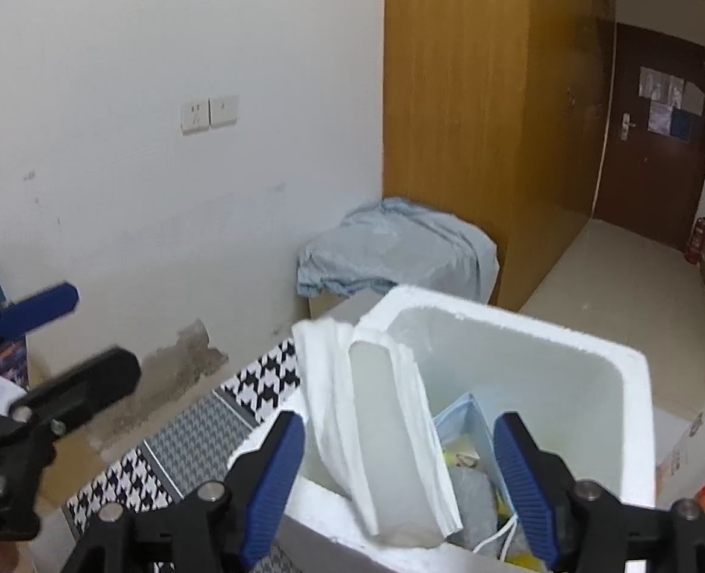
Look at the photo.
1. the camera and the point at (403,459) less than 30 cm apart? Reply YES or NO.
YES.
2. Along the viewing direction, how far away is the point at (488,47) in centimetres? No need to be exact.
I'd estimate 99 cm.
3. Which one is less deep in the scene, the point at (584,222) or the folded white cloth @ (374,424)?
The closer one is the folded white cloth @ (374,424).
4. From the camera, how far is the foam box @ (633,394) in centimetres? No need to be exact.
About 15 cm from the camera.
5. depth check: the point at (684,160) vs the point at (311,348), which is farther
The point at (684,160) is farther.
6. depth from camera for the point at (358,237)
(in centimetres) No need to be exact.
I'd estimate 132 cm.
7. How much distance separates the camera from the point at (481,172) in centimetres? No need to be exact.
123 cm, roughly.
